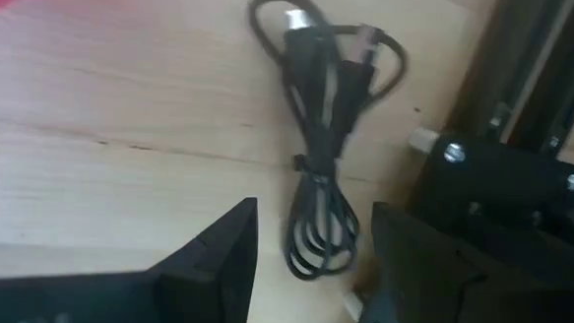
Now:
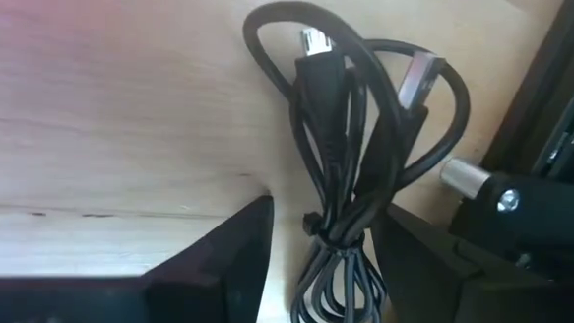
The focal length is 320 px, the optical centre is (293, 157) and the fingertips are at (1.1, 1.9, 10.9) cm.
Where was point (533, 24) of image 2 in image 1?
[472, 17]
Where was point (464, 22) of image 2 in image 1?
[414, 15]
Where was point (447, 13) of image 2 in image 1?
[400, 7]
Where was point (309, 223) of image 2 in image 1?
[296, 160]
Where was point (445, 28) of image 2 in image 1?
[399, 18]
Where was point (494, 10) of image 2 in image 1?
[438, 6]
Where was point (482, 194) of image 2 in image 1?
[435, 149]
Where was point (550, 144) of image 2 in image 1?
[491, 112]
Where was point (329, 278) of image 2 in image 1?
[311, 211]
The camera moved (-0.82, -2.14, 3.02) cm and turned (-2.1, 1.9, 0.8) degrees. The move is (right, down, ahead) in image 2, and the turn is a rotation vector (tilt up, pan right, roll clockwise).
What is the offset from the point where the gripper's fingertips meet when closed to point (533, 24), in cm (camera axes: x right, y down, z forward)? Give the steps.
In image 1: (472, 17)
Lens distortion: small
With the camera's turn undone = (472, 17) rotated by (2.1, -1.9, -0.8) degrees = (459, 3)
Parallax in x = 459 - 533 = -74 px
Pixels from centre = 459 - 293 = 166 px
Depth = (focal length * move right - pixels from centre * move ahead) / parallax = (320 * (-0.82) - 166 * 3.02) / (-74) = (-262.4 - 501.32) / (-74) = -763.72 / (-74) = 10.3 cm
Right of the camera = (x - centre x) * depth / focal length = (533 - 293) * 10.3 / 320 = 7.7 cm
Down from the camera = (y - centre y) * depth / focal length = (24 - 157) * 10.3 / 320 = -4.3 cm
From the fingertips = (right, down, depth) - fingertips = (7.7, -4.3, 10.3) - (1.1, 1.9, 10.9) = (6.6, -6.2, -0.6) cm
Between the fingers? no
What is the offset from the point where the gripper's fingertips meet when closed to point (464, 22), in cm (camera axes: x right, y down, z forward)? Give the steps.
In image 1: (414, 15)
Lens distortion: small
With the camera's turn undone = (414, 15) rotated by (2.1, -1.9, -0.8) degrees = (402, 1)
Parallax in x = 402 - 464 = -62 px
Pixels from centre = 402 - 293 = 109 px
Depth = (focal length * move right - pixels from centre * move ahead) / parallax = (320 * (-0.82) - 109 * 3.02) / (-62) = (-262.4 - 329.18) / (-62) = -591.58 / (-62) = 9.5 cm
Right of the camera = (x - centre x) * depth / focal length = (464 - 293) * 9.5 / 320 = 5.1 cm
Down from the camera = (y - centre y) * depth / focal length = (22 - 157) * 9.5 / 320 = -4.0 cm
From the fingertips = (right, down, depth) - fingertips = (5.1, -4.0, 9.5) - (1.1, 1.9, 10.9) = (4.0, -5.9, -1.4) cm
Between the fingers? no
